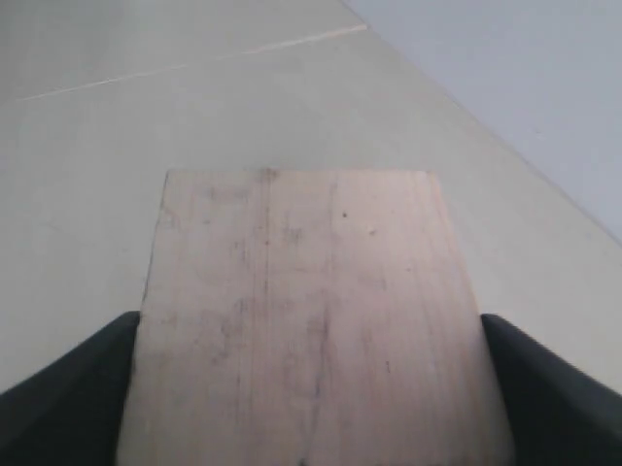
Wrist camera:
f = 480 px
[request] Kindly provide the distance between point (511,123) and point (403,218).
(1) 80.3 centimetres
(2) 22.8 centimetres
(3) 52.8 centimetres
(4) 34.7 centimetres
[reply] 4
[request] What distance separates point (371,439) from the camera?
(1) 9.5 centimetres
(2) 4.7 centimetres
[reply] 1
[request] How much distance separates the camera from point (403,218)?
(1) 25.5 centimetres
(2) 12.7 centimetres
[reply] 2
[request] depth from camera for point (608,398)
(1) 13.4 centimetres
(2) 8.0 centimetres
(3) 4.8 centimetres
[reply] 2
